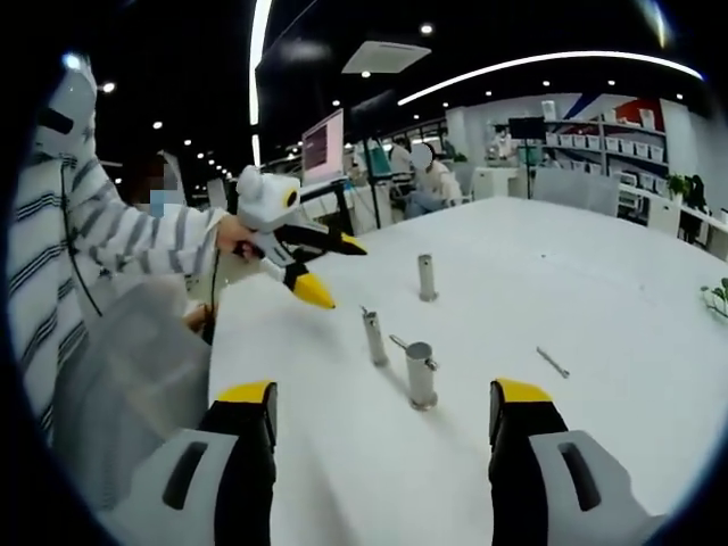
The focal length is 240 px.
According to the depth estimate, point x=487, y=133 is 4.336m from the camera.
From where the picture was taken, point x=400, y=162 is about 3.866m away.
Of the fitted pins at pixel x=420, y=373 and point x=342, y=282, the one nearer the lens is the fitted pins at pixel x=420, y=373.
